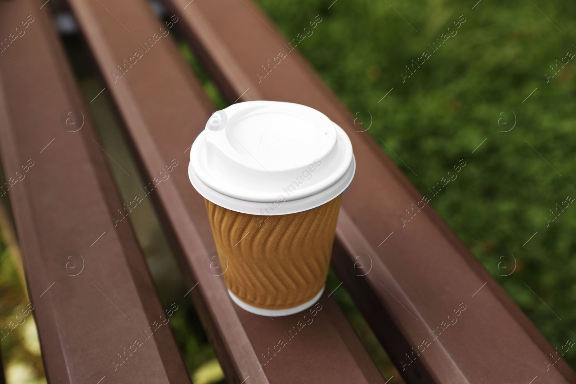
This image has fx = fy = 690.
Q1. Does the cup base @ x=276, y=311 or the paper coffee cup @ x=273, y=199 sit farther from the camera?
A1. the cup base

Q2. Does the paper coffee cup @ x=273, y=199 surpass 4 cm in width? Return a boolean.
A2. true

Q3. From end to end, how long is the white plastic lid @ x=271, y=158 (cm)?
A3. 8.3 cm

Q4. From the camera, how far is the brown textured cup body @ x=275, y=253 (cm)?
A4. 37.7 cm

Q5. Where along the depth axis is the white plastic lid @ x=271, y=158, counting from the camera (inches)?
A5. 13.8 in

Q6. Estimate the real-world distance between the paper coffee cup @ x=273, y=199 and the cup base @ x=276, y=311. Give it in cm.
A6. 10.0 cm

